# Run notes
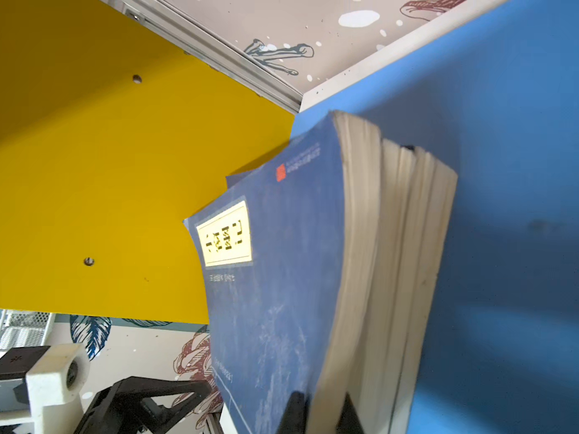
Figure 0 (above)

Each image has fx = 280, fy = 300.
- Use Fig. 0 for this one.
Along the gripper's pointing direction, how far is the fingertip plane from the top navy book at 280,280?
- Roughly 3.7 centimetres.
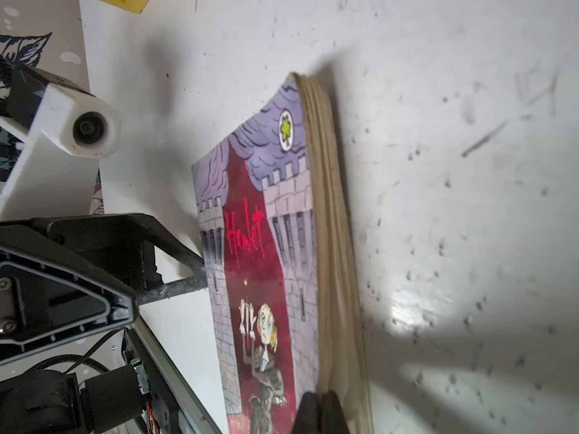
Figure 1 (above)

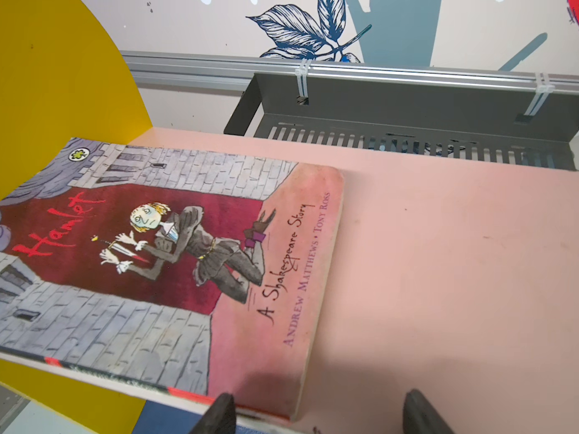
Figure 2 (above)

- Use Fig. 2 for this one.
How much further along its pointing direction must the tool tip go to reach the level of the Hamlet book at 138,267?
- Roughly 5.6 centimetres.
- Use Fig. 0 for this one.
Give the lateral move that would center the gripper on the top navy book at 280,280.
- Left 1.5 centimetres.
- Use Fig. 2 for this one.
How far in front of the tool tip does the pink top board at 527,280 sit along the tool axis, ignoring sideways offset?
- Roughly 5.6 centimetres.
